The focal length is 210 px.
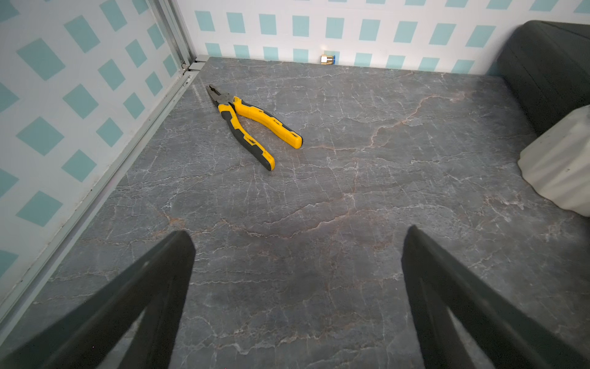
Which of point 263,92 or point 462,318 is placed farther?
point 263,92

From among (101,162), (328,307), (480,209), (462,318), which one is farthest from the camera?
(101,162)

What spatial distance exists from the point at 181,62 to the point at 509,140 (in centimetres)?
58.1

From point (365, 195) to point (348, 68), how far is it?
29.6cm

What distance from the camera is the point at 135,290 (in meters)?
0.065

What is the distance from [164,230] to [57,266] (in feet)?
0.334

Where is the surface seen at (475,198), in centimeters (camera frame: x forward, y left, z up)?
(24.2, -21.3, -2.2)

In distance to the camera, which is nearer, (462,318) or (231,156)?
(462,318)

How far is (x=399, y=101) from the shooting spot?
0.361 meters

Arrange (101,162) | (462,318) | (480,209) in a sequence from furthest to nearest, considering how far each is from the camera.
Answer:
1. (101,162)
2. (480,209)
3. (462,318)

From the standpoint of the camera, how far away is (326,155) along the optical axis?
0.293 m

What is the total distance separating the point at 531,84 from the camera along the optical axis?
1.017 feet

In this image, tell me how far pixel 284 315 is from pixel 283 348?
0.068ft

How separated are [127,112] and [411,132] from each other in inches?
17.71

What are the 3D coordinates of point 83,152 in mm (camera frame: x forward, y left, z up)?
(278, 287, 34)

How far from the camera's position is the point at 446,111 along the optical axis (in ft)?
1.111

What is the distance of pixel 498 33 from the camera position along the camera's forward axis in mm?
371

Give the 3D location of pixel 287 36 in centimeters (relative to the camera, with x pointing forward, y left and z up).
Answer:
(42.8, 1.6, 27.7)

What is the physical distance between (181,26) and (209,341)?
51.1 cm

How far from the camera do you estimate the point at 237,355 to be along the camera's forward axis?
155 millimetres

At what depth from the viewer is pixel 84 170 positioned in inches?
10.99

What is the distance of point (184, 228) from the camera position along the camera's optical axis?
9.13 inches

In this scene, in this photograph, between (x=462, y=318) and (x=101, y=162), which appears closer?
(x=462, y=318)
